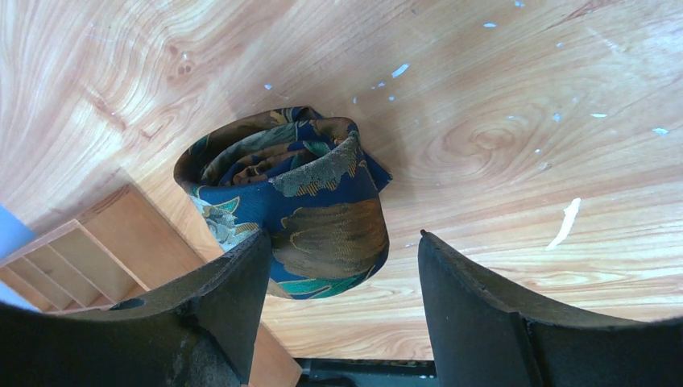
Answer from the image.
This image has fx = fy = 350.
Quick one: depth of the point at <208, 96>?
0.198 meters
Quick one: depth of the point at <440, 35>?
0.136 meters
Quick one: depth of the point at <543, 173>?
0.154 meters
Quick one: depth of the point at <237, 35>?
0.168 meters
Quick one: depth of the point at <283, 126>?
0.175 meters
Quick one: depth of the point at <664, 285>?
0.164 meters
